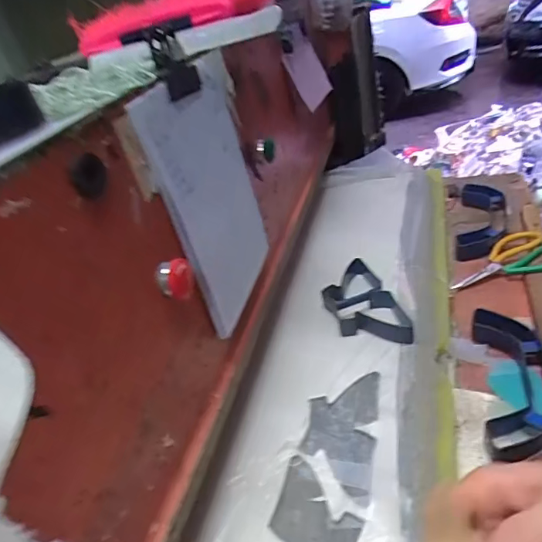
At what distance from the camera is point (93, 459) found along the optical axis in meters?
0.331

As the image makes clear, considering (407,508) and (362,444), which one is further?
(362,444)

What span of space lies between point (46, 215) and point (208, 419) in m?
0.284

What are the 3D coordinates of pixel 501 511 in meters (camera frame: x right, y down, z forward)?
(0.134, 0.140, 0.264)

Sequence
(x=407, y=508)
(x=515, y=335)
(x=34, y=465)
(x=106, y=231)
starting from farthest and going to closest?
(x=515, y=335)
(x=407, y=508)
(x=106, y=231)
(x=34, y=465)

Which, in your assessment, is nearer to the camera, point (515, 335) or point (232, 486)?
point (232, 486)

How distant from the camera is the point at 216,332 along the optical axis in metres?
0.514

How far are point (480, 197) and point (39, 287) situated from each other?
88.9 cm

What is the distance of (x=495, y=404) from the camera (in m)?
0.570

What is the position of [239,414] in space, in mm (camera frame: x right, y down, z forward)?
(-40, 184, 582)

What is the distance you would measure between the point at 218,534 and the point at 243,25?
611mm

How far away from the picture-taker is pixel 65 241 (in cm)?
32.0

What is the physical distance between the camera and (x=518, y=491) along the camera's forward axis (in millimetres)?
263

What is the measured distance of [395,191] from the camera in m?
1.072

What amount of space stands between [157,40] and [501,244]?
0.655 m

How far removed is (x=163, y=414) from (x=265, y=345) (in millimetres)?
242

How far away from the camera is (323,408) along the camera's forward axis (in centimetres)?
59.2

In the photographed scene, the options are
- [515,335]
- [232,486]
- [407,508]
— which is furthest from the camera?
[515,335]

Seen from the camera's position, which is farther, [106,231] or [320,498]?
[320,498]

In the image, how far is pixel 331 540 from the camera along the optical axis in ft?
1.511

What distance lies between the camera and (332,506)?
487 millimetres

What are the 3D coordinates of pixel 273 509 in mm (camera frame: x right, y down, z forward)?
(3, 258, 492)

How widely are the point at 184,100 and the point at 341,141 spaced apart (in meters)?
0.783
